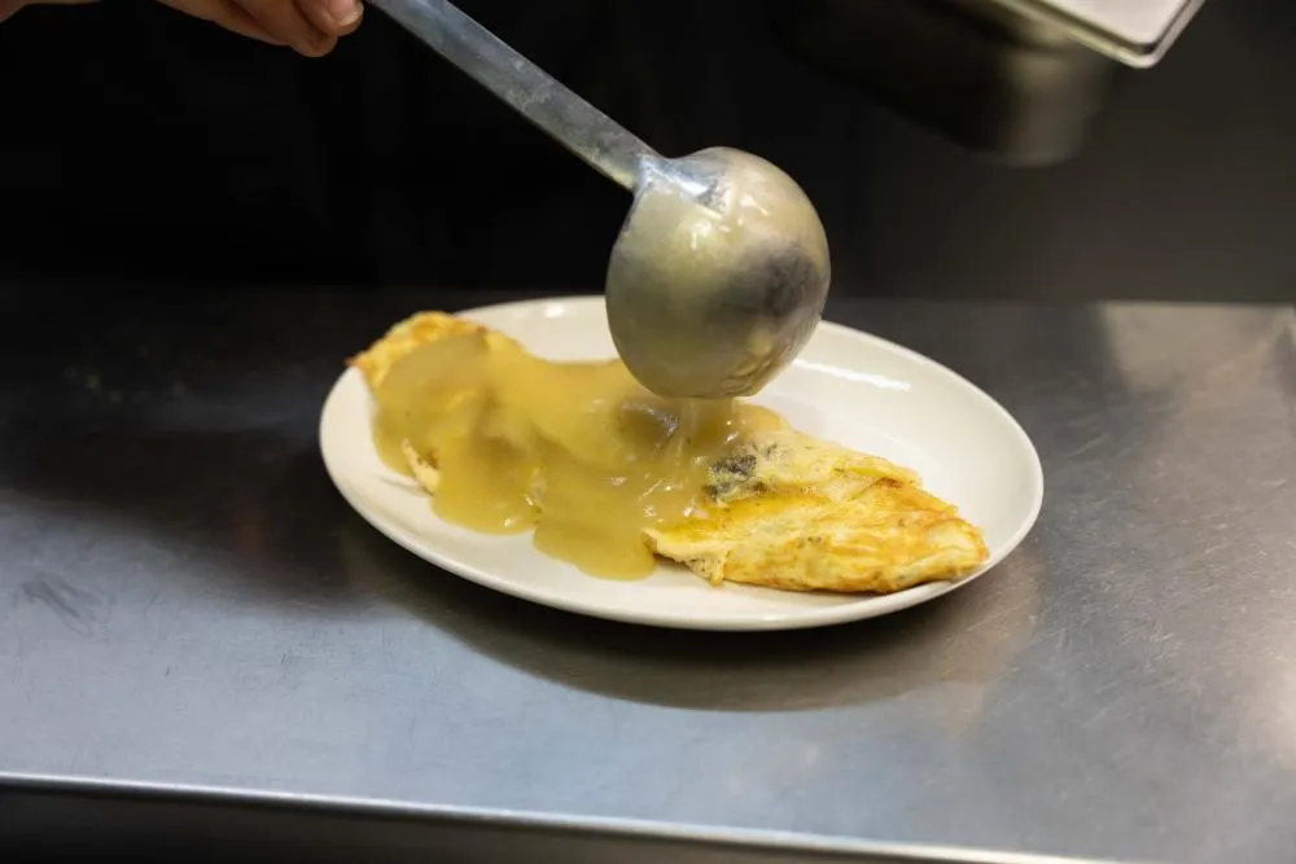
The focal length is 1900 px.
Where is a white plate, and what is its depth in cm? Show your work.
Location: (808, 397)
Opposite edges: (346, 495), (1036, 459)
Span in pixels = √((1036 − 346)² + (495 − 459)²) = 691 px
Actual span ≈ 28.2 cm
Distance = focal length × actual span / span in pixels = 1900 × 28.2 / 691 = 77.5 cm
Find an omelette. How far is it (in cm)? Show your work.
Location: (647, 473)
Opposite edges: (351, 359), (979, 566)
Span in pixels = √((979 − 351)² + (566 − 359)²) = 661 px
Actual span ≈ 25.8 cm
Distance = focal length × actual span / span in pixels = 1900 × 25.8 / 661 = 74.2 cm
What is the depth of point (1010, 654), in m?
0.689
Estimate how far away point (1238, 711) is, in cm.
66.1
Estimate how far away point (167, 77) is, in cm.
91.9
